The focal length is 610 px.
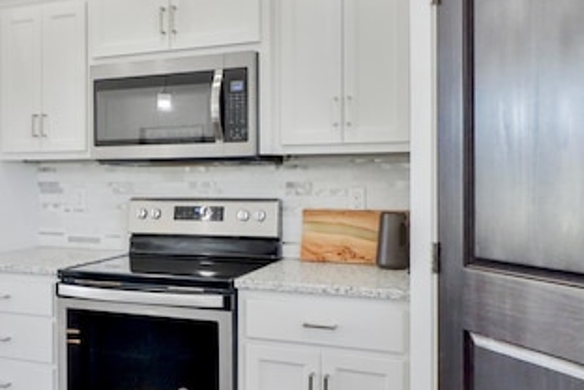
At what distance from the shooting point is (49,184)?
3.11 m

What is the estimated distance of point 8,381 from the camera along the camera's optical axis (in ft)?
8.07

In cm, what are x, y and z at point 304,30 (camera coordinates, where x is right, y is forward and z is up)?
(4, 245, 65)

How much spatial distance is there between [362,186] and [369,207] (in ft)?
0.31

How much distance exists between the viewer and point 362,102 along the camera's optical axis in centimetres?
241

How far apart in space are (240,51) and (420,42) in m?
0.86

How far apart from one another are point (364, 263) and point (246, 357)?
0.70 meters

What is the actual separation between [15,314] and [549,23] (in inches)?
86.2

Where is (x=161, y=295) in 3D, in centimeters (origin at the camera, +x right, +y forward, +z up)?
(-48, 219, -37)

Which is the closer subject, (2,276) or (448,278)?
(448,278)

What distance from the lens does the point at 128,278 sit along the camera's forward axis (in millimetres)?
2234

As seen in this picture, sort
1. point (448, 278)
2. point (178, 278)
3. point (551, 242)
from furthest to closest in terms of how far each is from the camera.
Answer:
point (178, 278) → point (448, 278) → point (551, 242)

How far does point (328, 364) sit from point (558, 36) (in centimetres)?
120

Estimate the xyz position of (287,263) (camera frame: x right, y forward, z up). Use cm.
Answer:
(-3, 261, -29)

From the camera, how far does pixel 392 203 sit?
2650 mm

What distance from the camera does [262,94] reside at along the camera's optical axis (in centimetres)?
246

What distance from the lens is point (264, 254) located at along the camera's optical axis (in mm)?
2756

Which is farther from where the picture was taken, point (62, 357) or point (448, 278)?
point (62, 357)

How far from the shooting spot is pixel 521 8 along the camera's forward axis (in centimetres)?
158

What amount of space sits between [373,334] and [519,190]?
0.71m

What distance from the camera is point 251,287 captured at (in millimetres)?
2141

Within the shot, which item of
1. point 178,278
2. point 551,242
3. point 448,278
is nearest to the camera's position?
point 551,242

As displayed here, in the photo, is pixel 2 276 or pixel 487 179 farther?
pixel 2 276
